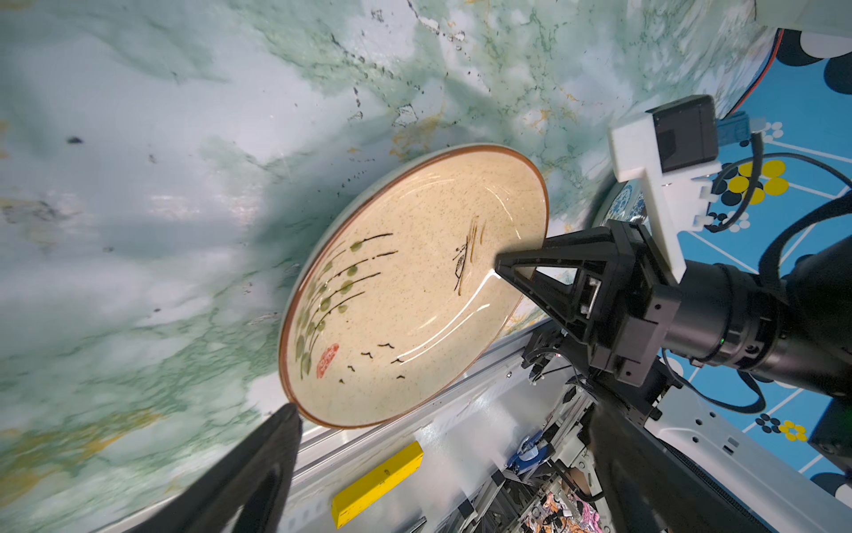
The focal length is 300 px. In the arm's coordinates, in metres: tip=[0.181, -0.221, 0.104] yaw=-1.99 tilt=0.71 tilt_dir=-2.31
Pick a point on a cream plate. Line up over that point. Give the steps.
Cream plate: pixel (404, 304)
Spot straight below the gripper: (331, 273)
Gap right in the image ≈ 0.039 m
Gap up in the image ≈ -0.051 m
Image right, in the arm's axes = (cos(yaw), sin(yaw)) = (cos(-1.99), sin(-1.99)) = (-0.407, -0.913)
Image up, in the arm's axes = (-sin(yaw), cos(yaw)) = (0.913, -0.407)
Move = gap right * image right + gap up * image up = 0.039 * (-0.407, -0.913) + (-0.051) * (0.913, -0.407) = (-0.062, -0.015) m
Target = tip + move = (0.181, -0.221) + (-0.062, -0.015) = (0.119, -0.236) m
Length of the move = sqrt((-0.062)^2 + (-0.015)^2) = 0.064 m
Lined up before moving (within 0.02 m)? 0.064 >= 0.02, so no
